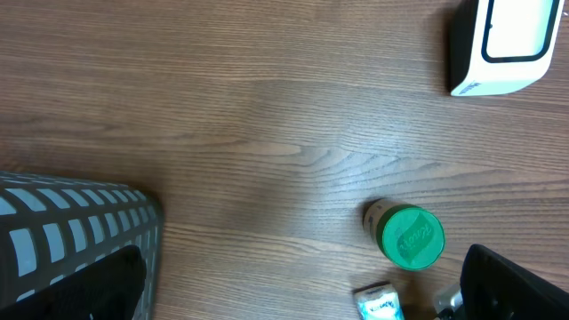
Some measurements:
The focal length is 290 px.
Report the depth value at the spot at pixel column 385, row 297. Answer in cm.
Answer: about 35.3 cm
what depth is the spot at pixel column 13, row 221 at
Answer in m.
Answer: about 0.156 m
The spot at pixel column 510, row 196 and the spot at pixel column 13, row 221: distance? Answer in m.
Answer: about 0.498 m
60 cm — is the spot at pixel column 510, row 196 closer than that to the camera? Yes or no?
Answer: yes
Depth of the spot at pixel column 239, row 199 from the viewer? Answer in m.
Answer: about 0.390 m
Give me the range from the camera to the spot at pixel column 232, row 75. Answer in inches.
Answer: about 15.5 in
